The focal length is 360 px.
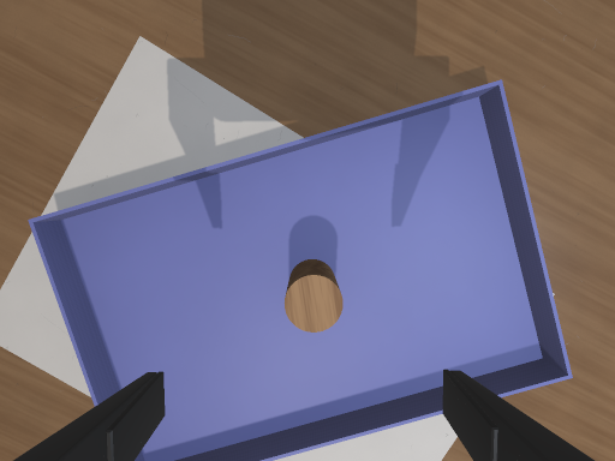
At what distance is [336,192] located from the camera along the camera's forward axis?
0.236 meters

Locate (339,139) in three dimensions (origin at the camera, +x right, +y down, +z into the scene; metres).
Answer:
(0.021, -0.059, 0.233)

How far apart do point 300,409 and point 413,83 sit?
0.763 feet

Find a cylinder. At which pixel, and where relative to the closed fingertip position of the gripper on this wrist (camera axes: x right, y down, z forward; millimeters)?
(312, 297), offset (4, -25, 56)

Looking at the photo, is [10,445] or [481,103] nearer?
[481,103]

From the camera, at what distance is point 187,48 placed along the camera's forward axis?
231 mm

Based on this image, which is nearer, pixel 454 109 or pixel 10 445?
pixel 454 109

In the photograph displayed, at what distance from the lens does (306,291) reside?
18.9 cm

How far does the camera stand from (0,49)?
0.758 feet

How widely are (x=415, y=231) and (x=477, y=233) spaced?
0.042m

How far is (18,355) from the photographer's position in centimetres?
24.8

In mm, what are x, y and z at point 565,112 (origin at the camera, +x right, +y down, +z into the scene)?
(169, -78, 235)

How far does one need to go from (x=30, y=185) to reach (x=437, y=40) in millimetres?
284

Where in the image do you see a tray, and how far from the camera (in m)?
[389,246], 0.239 m

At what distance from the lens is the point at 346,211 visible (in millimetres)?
237

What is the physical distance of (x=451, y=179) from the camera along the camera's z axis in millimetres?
235

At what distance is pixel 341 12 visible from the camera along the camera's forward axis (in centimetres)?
23.0

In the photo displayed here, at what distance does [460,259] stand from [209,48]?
215mm
